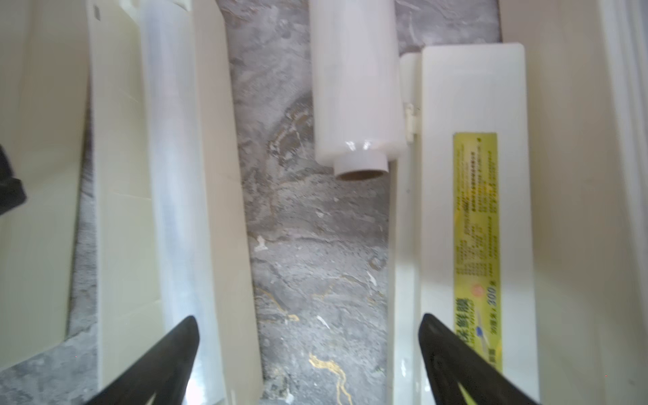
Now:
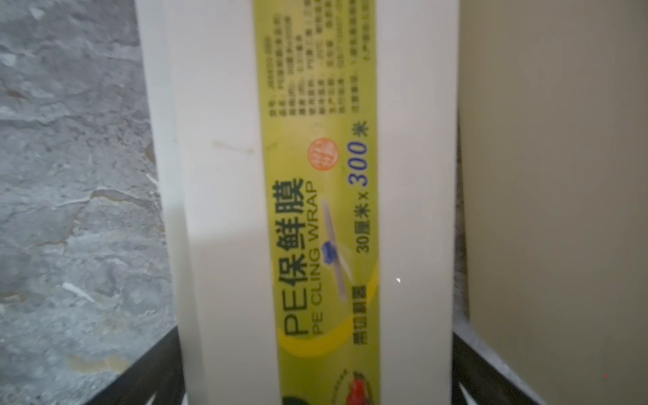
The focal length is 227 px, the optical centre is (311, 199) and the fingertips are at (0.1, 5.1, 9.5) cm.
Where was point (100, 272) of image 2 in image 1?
[336, 314]
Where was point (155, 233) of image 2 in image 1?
[365, 300]
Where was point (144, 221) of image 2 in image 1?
[361, 293]
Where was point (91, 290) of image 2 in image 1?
[329, 322]
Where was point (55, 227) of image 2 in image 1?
[320, 288]
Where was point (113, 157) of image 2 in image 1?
[353, 261]
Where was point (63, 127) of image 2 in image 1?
[335, 245]
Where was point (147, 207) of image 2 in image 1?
[364, 287]
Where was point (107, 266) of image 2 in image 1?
[340, 311]
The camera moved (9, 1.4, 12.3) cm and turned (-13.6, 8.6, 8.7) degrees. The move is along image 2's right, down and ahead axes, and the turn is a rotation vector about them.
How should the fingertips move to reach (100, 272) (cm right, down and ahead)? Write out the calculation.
In image 1: (336, 314)
Lens distortion: small
Without the rotation = (336, 314) rotated by (13.6, -8.6, -8.7) degrees = (313, 250)
Shift in x = 313 - 100 = 213 px
Pixels from centre = 313 - 311 = 2 px
Depth = (focal length * move right - pixels from centre * move ahead) / shift = (227 * 9 - 2 * 12.3) / 213 = (2043 - 24.6) / 213 = 2018.4 / 213 = 9.5 cm
Right of the camera = (x - centre x) * depth / focal length = (100 - 311) * 9.5 / 227 = -8.8 cm
Down from the camera = (y - centre y) * depth / focal length = (272 - 199) * 9.5 / 227 = 3.1 cm
From the fingertips = (right, down, depth) - fingertips = (-8.8, 3.1, 9.5) - (0.1, 5.1, 9.5) = (-8.9, -2.0, 0.0) cm
Between the fingers? no
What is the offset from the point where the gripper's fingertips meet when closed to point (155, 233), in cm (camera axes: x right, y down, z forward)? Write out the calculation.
In image 1: (365, 300)
Lens distortion: small
Without the rotation = (365, 300) rotated by (13.6, -8.6, -8.7) degrees = (337, 233)
Shift in x = 337 - 155 = 182 px
Pixels from centre = 337 - 311 = 26 px
Depth = (focal length * move right - pixels from centre * move ahead) / shift = (227 * 9 - 26 * 12.3) / 182 = (2043 - 319.8) / 182 = 1723.2 / 182 = 9.5 cm
Right of the camera = (x - centre x) * depth / focal length = (155 - 311) * 9.5 / 227 = -6.5 cm
Down from the camera = (y - centre y) * depth / focal length = (233 - 199) * 9.5 / 227 = 1.4 cm
From the fingertips = (right, down, depth) - fingertips = (-6.5, 1.4, 9.5) - (0.1, 5.1, 9.5) = (-6.6, -3.7, 0.0) cm
Between the fingers? no
